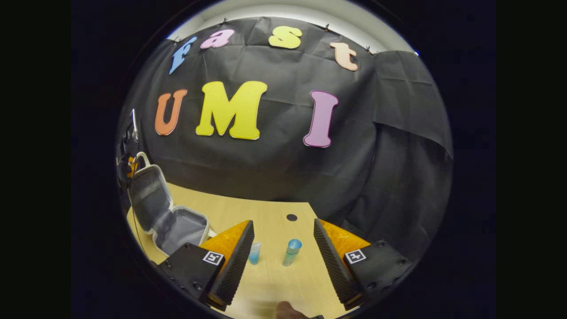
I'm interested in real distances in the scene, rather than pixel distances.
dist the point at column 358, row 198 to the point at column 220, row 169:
904 mm
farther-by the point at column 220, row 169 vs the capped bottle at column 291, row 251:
353 mm
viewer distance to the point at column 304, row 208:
795 mm
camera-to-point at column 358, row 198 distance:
907 mm
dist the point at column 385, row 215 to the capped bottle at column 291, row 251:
728 mm
